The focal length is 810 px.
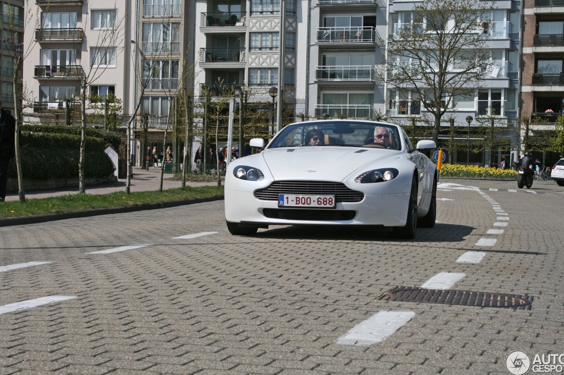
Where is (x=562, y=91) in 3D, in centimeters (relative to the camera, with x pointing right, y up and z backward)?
(2360, 805, -6778)

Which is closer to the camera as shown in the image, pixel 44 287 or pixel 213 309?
pixel 213 309

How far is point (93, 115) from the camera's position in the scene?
63652 mm

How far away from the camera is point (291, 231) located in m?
10.8

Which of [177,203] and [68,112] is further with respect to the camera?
[68,112]

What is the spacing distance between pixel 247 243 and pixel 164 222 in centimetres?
427

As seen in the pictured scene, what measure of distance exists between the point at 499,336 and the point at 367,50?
66.0m

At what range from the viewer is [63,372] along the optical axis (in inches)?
143

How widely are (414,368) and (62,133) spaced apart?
2215cm

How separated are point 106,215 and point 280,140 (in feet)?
17.0

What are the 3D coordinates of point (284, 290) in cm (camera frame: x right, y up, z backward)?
(1, -76, -594)

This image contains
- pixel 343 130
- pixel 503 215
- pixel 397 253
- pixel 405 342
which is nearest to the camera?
pixel 405 342

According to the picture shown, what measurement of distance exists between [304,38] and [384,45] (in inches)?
424

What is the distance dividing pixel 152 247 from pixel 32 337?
15.4 feet

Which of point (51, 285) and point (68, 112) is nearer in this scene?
point (51, 285)

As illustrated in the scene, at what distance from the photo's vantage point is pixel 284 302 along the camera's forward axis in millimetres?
5429

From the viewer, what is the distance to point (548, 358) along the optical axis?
4.03 metres

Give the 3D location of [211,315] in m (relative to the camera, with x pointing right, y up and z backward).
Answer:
(-0.44, -0.79, -4.96)

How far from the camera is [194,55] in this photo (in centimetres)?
7027

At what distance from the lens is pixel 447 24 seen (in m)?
60.2

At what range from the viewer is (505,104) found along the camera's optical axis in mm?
66908

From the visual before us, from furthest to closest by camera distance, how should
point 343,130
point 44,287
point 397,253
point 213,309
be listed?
point 343,130, point 397,253, point 44,287, point 213,309

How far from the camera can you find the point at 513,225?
43.6 feet
